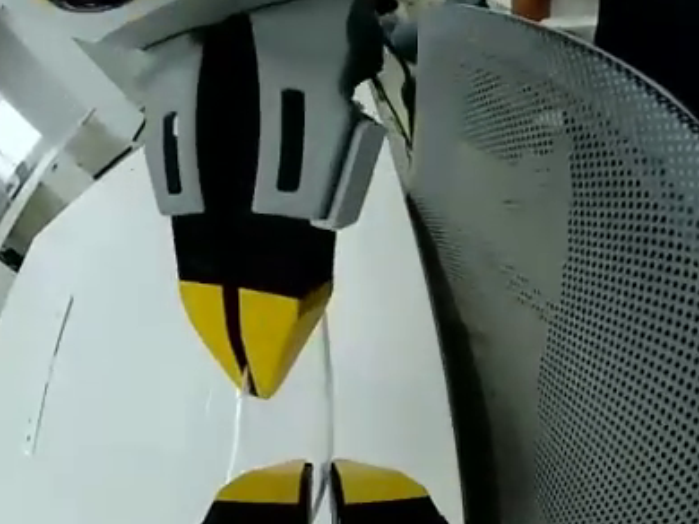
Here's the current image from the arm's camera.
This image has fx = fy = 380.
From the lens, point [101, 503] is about 27.0 centimeters away.
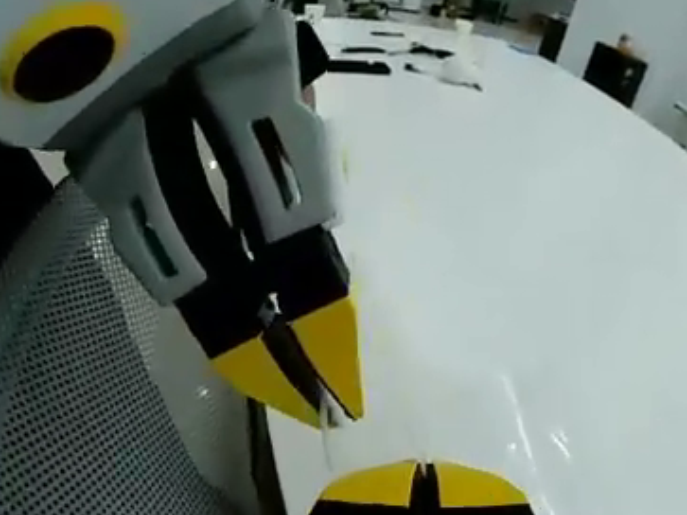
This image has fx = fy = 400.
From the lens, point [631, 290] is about 35.9 centimeters away.
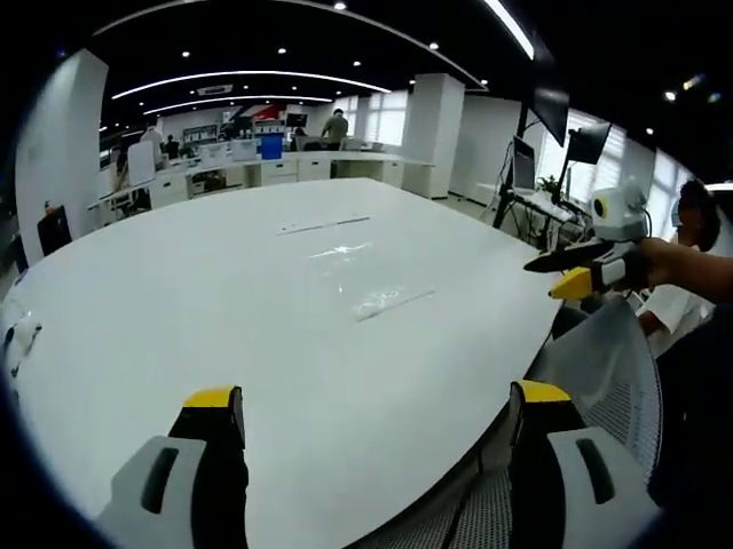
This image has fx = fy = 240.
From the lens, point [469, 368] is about 29.1 centimeters away.
